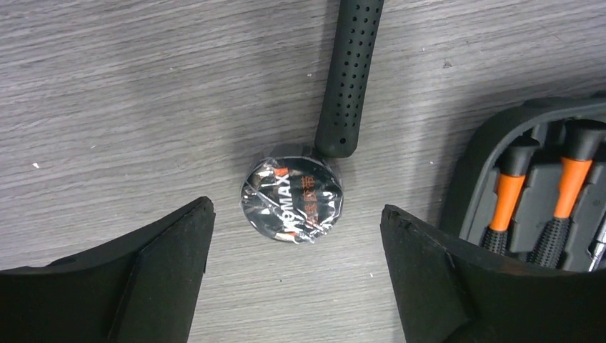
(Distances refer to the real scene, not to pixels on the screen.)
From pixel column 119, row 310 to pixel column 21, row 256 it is 19 centimetres.
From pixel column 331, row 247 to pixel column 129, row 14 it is 16 centimetres.
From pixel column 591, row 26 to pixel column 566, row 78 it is 2 centimetres.
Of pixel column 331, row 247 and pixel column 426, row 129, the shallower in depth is pixel column 426, row 129.
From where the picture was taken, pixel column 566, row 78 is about 15 centimetres away.
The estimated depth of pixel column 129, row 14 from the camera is 14 centimetres.
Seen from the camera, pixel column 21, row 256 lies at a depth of 20 centimetres.
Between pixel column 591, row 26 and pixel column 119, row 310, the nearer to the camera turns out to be pixel column 119, row 310.
